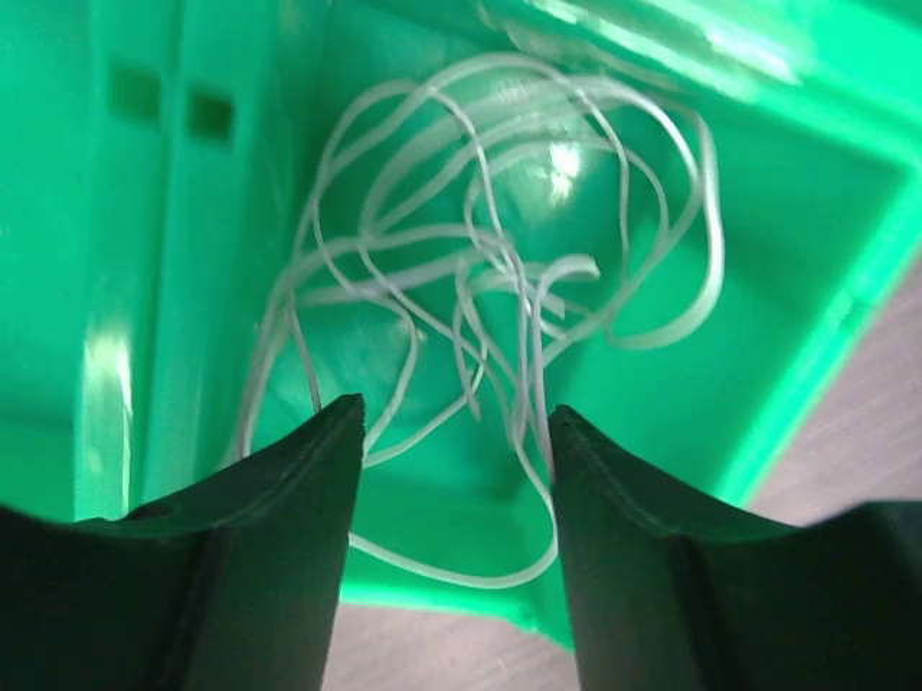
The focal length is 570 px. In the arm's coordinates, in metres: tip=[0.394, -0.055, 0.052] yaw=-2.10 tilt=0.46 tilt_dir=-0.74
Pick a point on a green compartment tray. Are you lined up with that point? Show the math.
Green compartment tray: pixel (167, 123)
Where the gripper would land: (443, 356)
Gap right in the picture ≈ -0.043 m
Gap up in the picture ≈ 0.075 m
Picture right, in the arm's axes = (cos(yaw), sin(yaw)) = (cos(-2.10), sin(-2.10)) = (-0.505, -0.863)
Picture up, in the arm's axes = (-sin(yaw), cos(yaw)) = (0.863, -0.505)
Move = gap right × picture right + gap up × picture up = -0.043 × (-0.505, -0.863) + 0.075 × (0.863, -0.505) = (0.086, -0.001) m
Goal = tip + move = (0.394, -0.055) + (0.086, -0.001) = (0.480, -0.056) m
Length of the move = √(0.086² + (-0.001)²) = 0.086 m
Lined up (within 0.02 m)? 0.086 ≥ 0.02, so no
